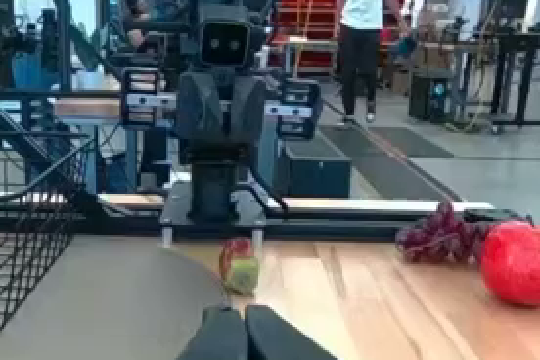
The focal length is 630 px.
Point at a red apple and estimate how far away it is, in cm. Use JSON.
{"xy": [529, 263], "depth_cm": 56.2}
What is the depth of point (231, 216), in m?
0.771
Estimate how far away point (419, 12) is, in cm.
561.3
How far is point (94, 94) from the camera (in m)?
2.180
